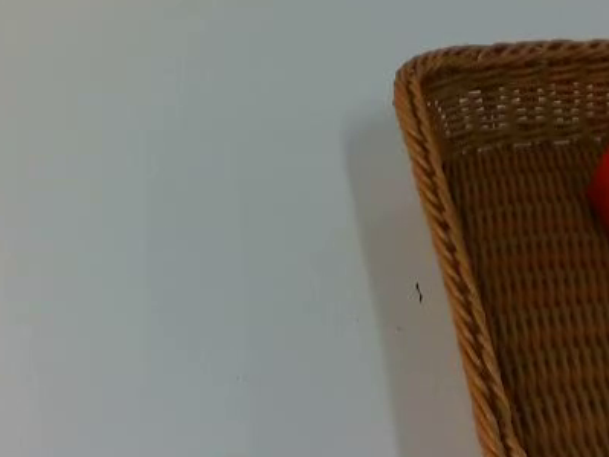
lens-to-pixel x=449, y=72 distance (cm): 53.5
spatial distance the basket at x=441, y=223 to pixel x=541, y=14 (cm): 28.9
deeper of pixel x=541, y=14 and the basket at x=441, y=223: pixel x=541, y=14
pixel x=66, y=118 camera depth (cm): 59.7
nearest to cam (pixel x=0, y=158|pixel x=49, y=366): pixel x=49, y=366
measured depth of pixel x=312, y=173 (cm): 56.5
